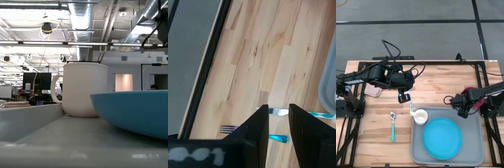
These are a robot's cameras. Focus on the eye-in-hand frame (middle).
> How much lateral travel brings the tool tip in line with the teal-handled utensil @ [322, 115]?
right by 13.1 centimeters
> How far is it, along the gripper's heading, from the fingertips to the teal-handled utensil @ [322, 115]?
~24.4 centimeters
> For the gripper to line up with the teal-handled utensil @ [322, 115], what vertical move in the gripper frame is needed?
down by 15.0 centimeters
